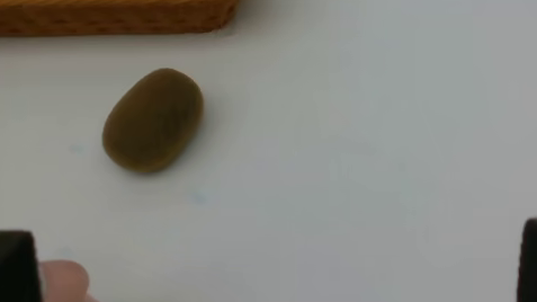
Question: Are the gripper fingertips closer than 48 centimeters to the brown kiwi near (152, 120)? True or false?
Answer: true

